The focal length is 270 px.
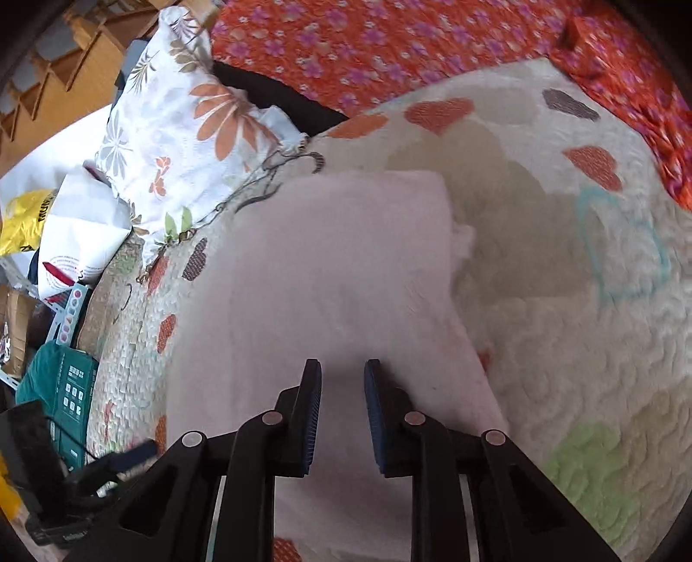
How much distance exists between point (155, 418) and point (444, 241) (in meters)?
0.362

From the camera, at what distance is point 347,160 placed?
0.269m

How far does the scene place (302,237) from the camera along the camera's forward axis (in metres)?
0.183

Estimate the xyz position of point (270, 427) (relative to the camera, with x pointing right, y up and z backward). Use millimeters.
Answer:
(-21, -37, -68)

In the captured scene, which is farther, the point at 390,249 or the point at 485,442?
the point at 390,249

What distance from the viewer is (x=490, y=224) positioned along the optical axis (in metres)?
0.160

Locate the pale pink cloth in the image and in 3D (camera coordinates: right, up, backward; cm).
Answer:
(329, 268), at (-0.7, 1.7, -15.7)

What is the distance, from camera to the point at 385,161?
0.777 ft

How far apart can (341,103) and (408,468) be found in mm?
481

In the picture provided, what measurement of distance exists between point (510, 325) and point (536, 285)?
1.24 inches

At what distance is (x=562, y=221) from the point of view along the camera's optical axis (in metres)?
0.132

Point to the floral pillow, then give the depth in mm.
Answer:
[186,121], 293 mm

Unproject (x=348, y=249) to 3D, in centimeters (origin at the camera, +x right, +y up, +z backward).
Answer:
(0.4, 2.9, -15.8)

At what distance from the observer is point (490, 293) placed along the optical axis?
143 millimetres

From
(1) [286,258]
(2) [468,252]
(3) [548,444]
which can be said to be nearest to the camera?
(3) [548,444]

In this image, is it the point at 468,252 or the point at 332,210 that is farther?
the point at 332,210

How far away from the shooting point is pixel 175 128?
0.977ft

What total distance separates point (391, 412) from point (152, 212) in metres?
0.550

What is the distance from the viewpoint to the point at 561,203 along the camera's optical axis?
0.447 ft
